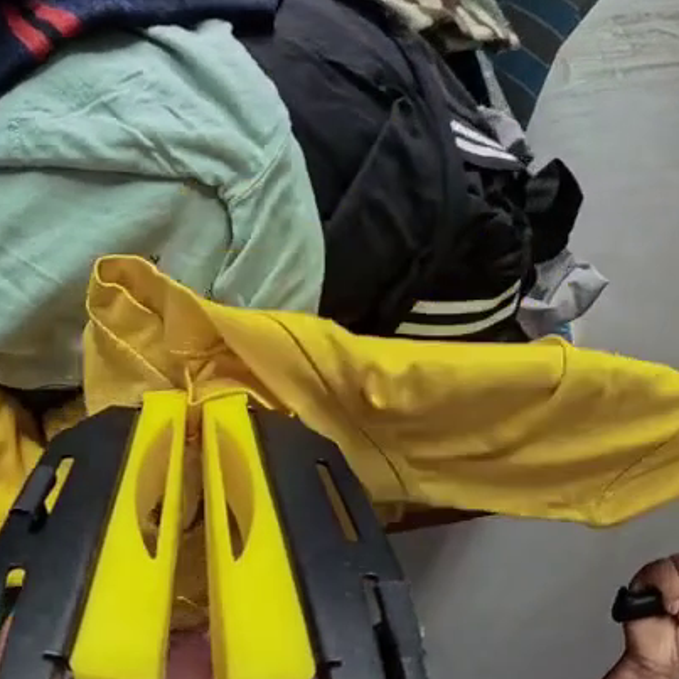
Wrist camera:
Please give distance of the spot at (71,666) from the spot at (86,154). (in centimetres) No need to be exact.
22 centimetres.
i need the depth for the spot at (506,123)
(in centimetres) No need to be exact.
52 centimetres.
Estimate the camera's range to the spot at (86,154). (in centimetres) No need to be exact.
20 centimetres.
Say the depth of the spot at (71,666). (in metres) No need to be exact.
0.05 metres.
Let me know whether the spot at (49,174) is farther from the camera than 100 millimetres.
Yes.
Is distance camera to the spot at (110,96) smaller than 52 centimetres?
Yes.
